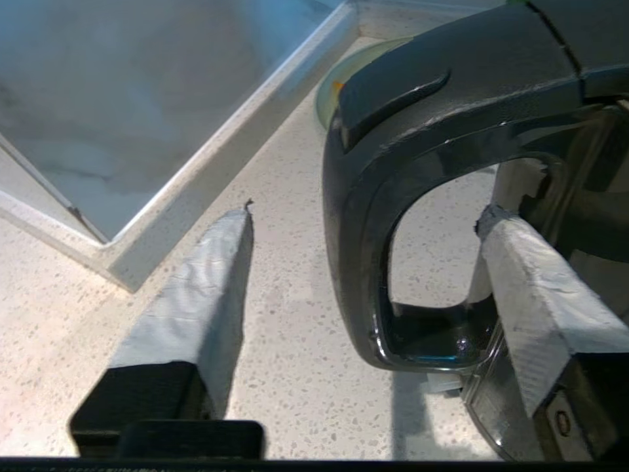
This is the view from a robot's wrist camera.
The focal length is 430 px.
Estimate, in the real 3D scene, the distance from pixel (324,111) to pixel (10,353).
361 mm

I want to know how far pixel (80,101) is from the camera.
296 mm

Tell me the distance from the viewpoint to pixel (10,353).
357 mm

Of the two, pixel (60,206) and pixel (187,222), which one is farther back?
pixel (187,222)

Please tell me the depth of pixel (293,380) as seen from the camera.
300 mm

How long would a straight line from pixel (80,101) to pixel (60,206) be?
78 mm

